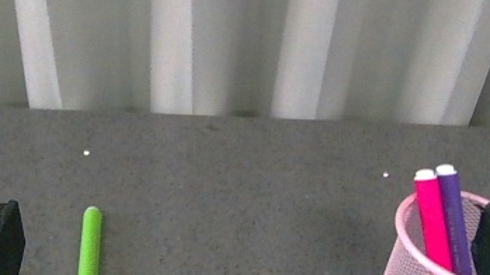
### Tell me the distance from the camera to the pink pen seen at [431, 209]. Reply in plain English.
35.6 centimeters.

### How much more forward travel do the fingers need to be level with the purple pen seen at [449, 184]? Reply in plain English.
20.9 centimeters along the approach axis.

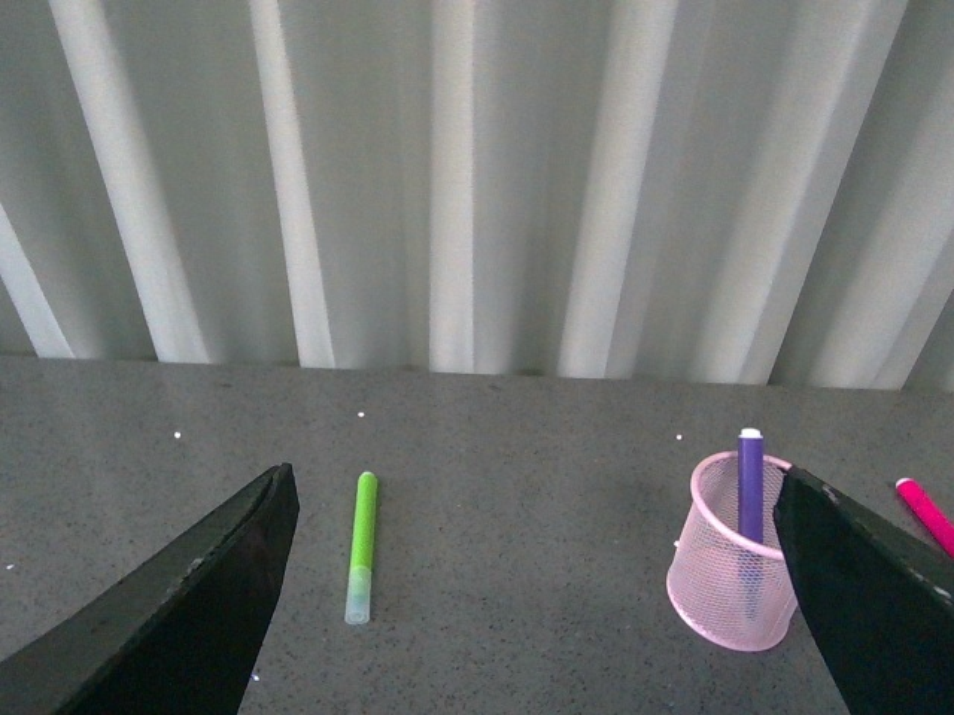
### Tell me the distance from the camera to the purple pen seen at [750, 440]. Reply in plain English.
38.2 centimeters.

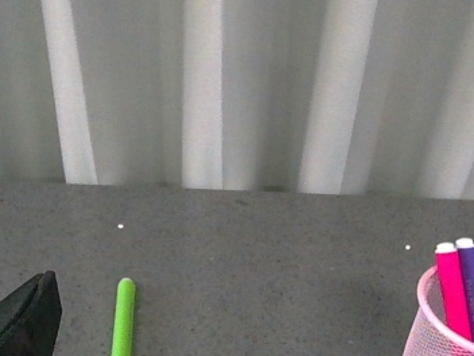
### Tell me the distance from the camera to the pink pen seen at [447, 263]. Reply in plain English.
35.4 centimeters.

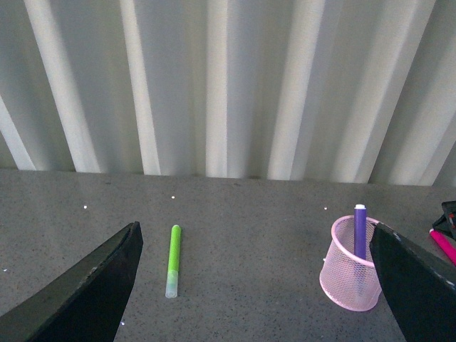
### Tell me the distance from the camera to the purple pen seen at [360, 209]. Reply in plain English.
38.1 centimeters.

